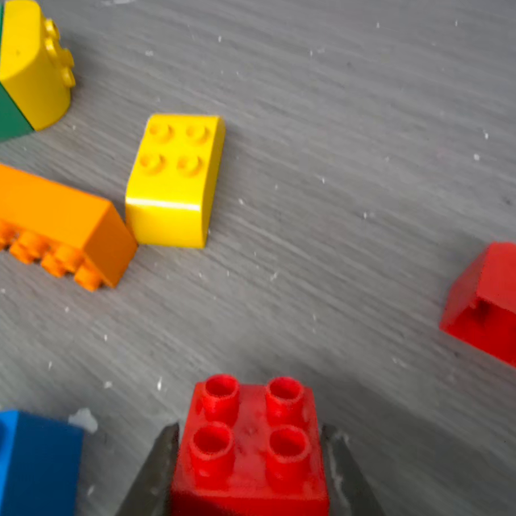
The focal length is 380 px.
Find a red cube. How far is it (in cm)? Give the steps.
Pixel: (250, 493)
Endpoints: (175, 468), (323, 468)
Size in the image = 323 - 175 = 148 px
Actual size ≈ 2.8 cm
Depth = focal length × actual size / size in the image = 380 × 2.8 / 148 = 7.2 cm
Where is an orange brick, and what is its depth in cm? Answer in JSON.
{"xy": [57, 225], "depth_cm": 13.0}
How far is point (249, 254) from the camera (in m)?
0.15
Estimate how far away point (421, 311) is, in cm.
13.8
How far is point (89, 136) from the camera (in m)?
0.20
